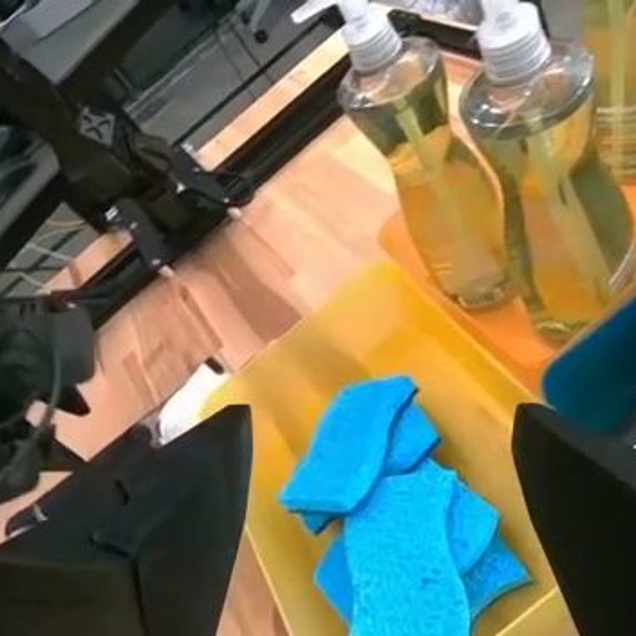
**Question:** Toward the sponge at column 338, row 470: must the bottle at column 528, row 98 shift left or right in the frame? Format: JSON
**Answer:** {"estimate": "left"}

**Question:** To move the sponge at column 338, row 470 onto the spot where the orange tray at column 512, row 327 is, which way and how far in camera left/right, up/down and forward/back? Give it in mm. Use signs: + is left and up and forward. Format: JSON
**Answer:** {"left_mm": -127, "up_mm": 89, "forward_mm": 61}

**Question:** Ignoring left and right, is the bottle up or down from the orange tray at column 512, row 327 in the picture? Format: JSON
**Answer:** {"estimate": "up"}

